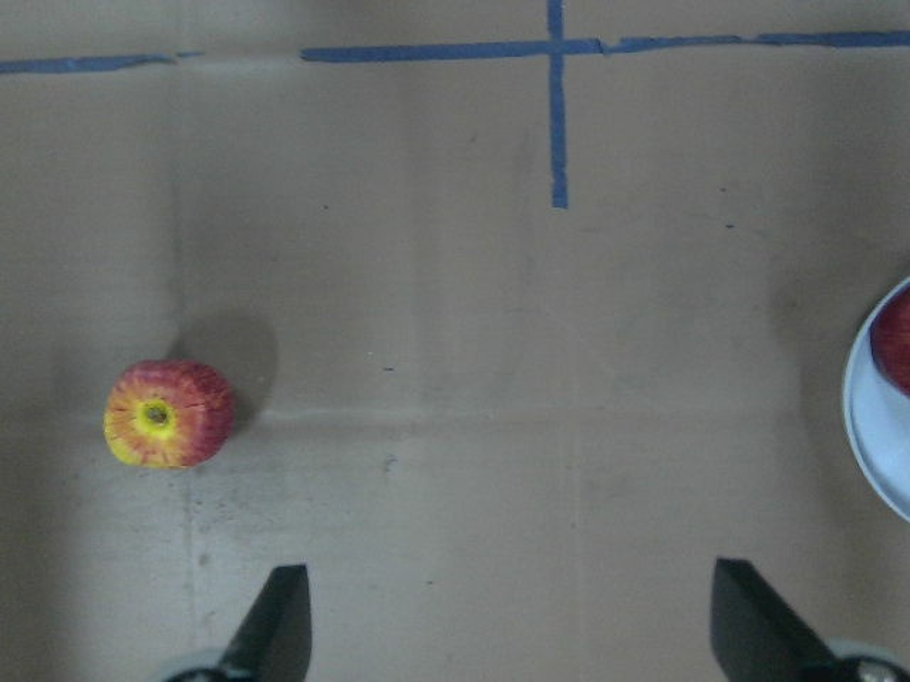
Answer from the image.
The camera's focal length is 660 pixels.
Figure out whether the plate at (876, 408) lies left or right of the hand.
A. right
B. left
A
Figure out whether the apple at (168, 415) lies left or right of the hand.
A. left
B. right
A
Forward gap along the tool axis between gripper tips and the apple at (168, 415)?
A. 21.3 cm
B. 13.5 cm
A
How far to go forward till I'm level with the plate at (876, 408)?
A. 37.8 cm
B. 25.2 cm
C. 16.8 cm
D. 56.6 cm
B
